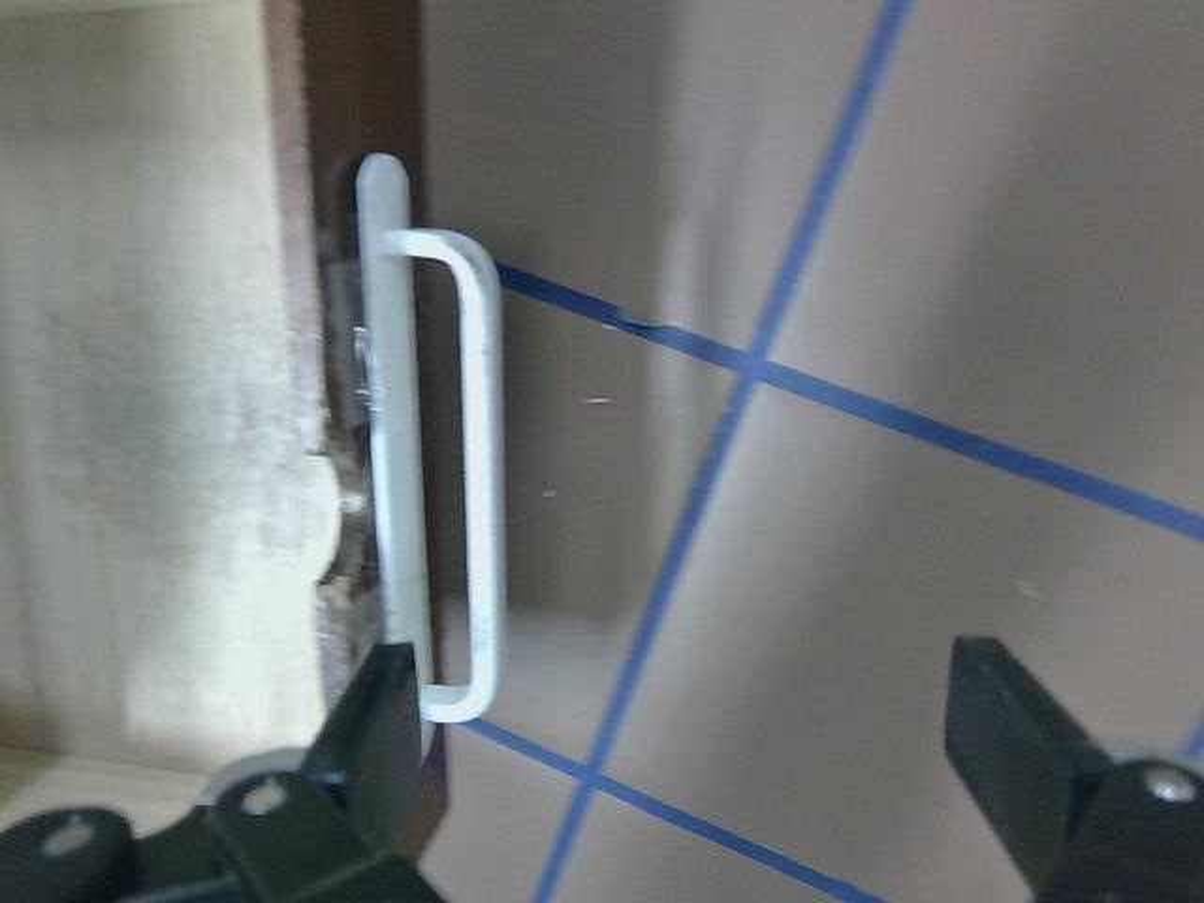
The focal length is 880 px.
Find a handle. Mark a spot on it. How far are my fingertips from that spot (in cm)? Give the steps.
Where the fingertips would meet: pixel (679, 661), depth ≈ 15.9 cm
Handle: pixel (386, 243), depth ≈ 25.4 cm
Ahead = object depth − fingertip depth = 25.4 − 15.9 = 9.5 cm
Right of the fingertips ≈ -7.8 cm
Down from the fingertips ≈ -9.8 cm
Distance = √(ahead² + right² + down²) = √(9.5² + (-7.8)² + (-9.8)²) = 15.7 cm
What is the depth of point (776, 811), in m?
0.44
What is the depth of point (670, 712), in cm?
44.1
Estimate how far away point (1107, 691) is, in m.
0.38
